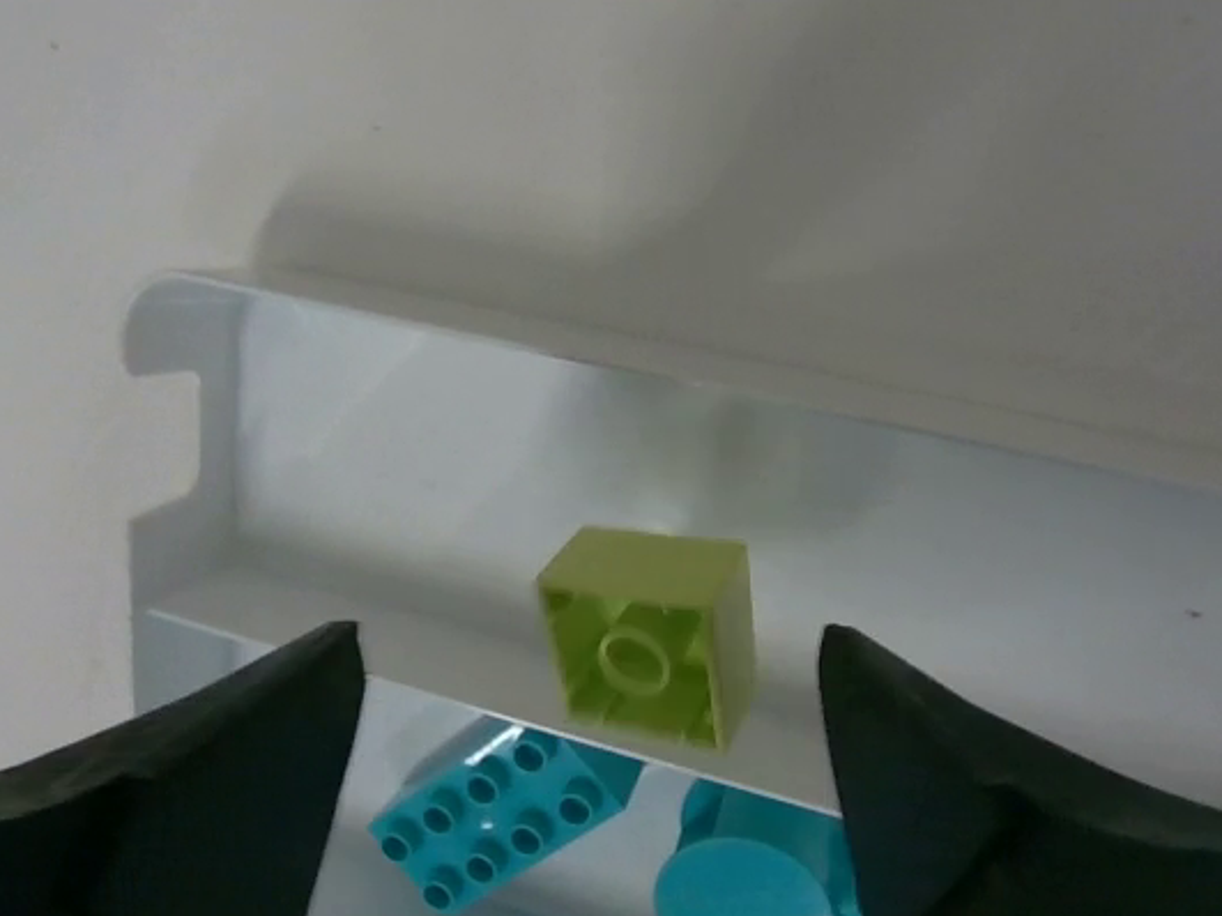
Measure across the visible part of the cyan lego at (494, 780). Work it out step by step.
True size: about 3.5 cm
Edges: (464, 732), (542, 857)
Apparent size = sqrt((542 - 464)^2 + (857 - 732)^2) = 147 px
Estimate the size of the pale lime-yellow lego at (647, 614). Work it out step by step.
True size: about 3.6 cm
Edges: (636, 729), (656, 534)
Apparent size = sqrt((656 - 636)^2 + (729 - 534)^2) = 196 px
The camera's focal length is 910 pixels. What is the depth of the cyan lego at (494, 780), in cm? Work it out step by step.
Distance from the camera = focal length * true size / apparent size = 910 * 3.5 / 147 = 21.7 cm
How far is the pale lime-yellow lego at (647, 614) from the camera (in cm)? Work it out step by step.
Distance from the camera = focal length * true size / apparent size = 910 * 3.6 / 196 = 16.7 cm
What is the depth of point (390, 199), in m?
0.199
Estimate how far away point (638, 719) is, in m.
0.157
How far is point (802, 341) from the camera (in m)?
0.184
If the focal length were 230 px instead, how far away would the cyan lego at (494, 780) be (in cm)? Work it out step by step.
Distance from the camera = focal length * true size / apparent size = 230 * 3.5 / 147 = 5.5 cm
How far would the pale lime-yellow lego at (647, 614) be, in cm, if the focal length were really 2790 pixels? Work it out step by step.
Distance from the camera = focal length * true size / apparent size = 2790 * 3.6 / 196 = 51.2 cm
